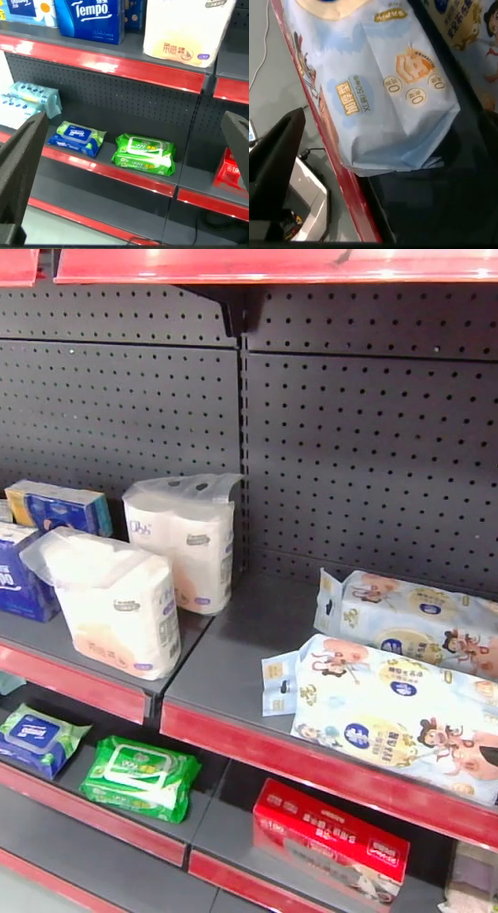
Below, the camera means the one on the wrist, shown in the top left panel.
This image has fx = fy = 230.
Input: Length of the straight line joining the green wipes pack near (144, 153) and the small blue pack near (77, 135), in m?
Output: Close to 0.239 meters.
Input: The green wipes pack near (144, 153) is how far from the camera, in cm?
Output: 69.4 centimeters, roughly.
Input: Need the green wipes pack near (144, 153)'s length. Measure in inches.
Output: It measures roughly 6.9 inches.
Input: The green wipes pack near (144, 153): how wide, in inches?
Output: I'd put it at 4.3 inches.
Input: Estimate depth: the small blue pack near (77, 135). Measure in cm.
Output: It's about 76.6 centimeters away.
